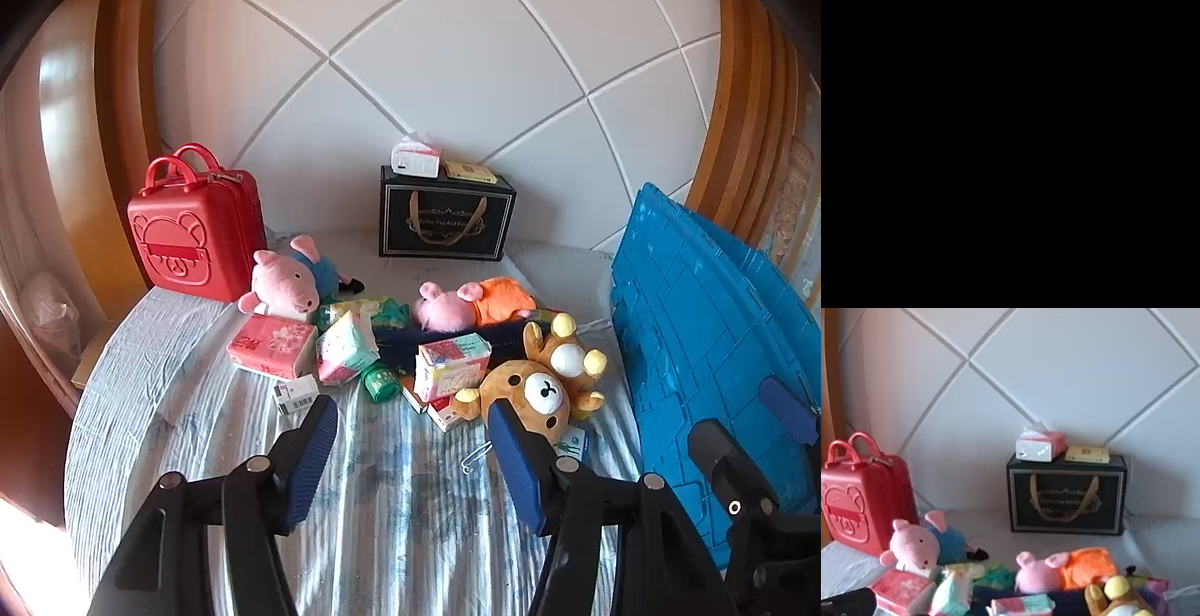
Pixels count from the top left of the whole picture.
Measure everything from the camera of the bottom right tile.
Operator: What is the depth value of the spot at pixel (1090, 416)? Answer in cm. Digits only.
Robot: 73.8
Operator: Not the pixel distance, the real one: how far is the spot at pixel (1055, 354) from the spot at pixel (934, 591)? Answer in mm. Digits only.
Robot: 595
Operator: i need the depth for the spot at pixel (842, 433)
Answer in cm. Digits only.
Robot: 85.0
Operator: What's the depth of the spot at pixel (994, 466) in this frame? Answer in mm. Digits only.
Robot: 841
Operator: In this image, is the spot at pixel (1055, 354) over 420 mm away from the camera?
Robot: Yes.
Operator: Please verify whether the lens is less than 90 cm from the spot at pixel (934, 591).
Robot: Yes.
